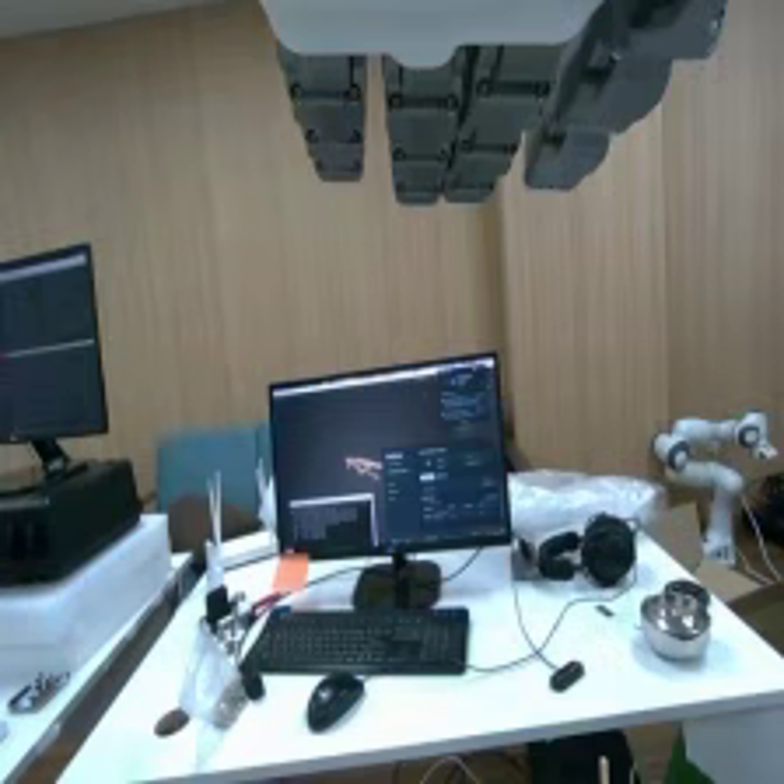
Quick one: is the metal pot under 8 inches wide?
A: Yes
B: No
A

Depth check: which is nearer the camera, the keyboard or the metal pot?
A: the metal pot
B: the keyboard
A

Judging by the image, how wide do you think the monitor seen at [393, 460] is?
A: 13.0 inches
B: 20.7 inches
B

Give the depth of the monitor seen at [393, 460] relative to the camera.
A: 78.4 inches
B: 43.7 inches
B

